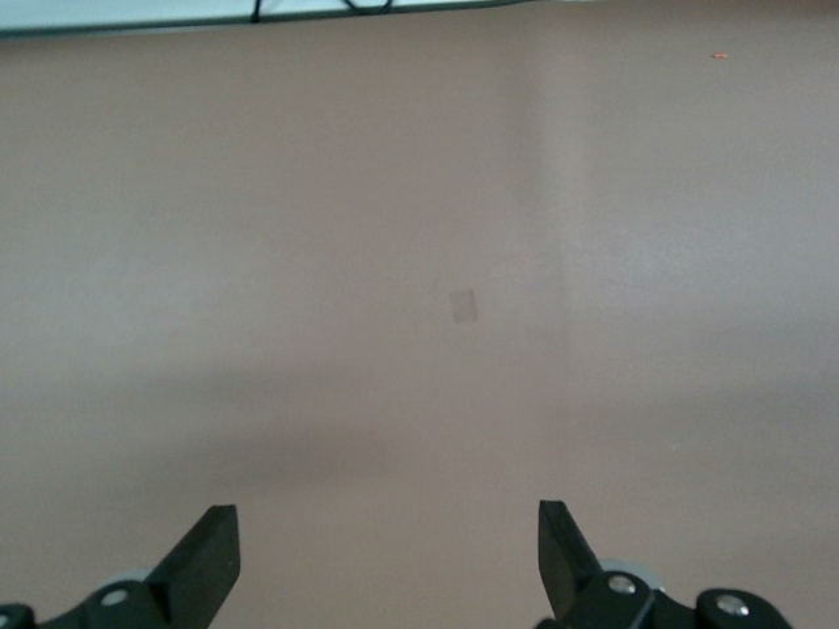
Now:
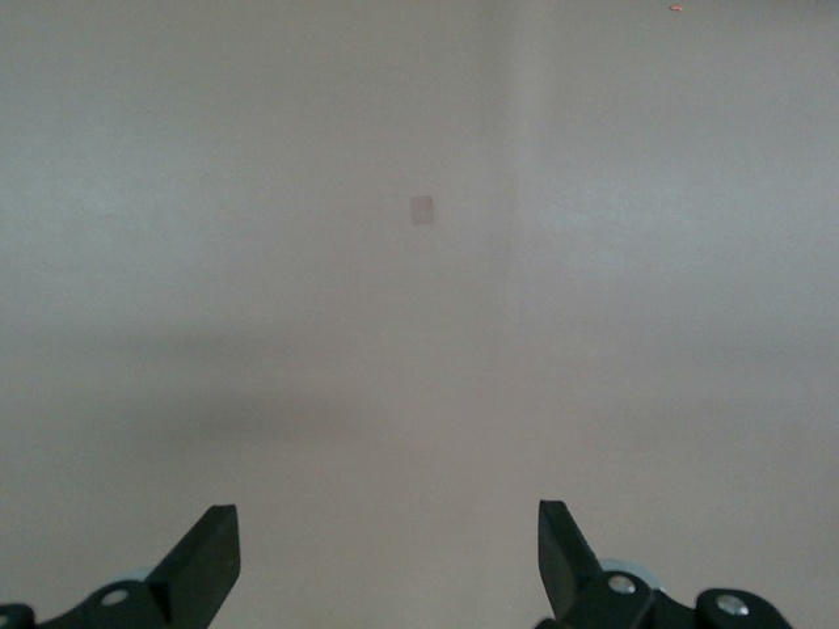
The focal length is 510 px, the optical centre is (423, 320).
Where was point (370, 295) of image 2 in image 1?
[415, 408]
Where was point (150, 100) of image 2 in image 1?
[157, 222]
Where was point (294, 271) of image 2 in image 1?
[327, 390]
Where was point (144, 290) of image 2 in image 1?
[164, 427]
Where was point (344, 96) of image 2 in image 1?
[365, 193]
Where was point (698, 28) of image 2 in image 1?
[747, 74]
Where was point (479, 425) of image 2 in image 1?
hidden
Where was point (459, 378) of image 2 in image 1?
[526, 491]
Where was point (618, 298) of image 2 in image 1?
[697, 380]
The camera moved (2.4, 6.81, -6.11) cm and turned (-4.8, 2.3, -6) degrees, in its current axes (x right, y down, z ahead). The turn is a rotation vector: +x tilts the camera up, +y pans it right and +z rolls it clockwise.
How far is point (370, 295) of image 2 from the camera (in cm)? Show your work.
Match in image 1: (415, 408)
Lens distortion: small
Without the rotation = (415, 408) rotated by (4.8, -2.3, 6) degrees = (388, 362)
Parallax in y = 362 - 295 = 67 px
Pixels from centre = 362 - 320 = 42 px
Depth = (focal length * move down - pixels from centre * move ahead) / parallax = (510 * 6.81 - 42 * (-6.11)) / 67 = (3473.1 - (-256.62)) / 67 = 3729.72 / 67 = 55.7 cm
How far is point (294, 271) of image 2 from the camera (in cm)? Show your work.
Match in image 1: (327, 390)
Lens distortion: small
Without the rotation = (327, 390) rotated by (4.8, -2.3, 6) degrees = (302, 336)
Parallax in y = 336 - 271 = 65 px
Pixels from centre = 336 - 320 = 16 px
Depth = (focal length * move down - pixels from centre * move ahead) / parallax = (510 * 6.81 - 16 * (-6.11)) / 65 = (3473.1 - (-97.76)) / 65 = 3570.86 / 65 = 54.9 cm
